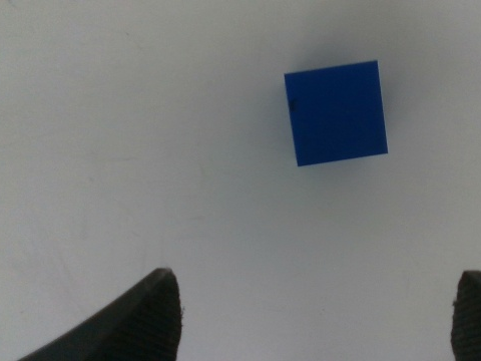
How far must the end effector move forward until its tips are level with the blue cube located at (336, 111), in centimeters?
~13.2 cm

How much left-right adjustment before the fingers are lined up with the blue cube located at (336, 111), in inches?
0.6 in to the right

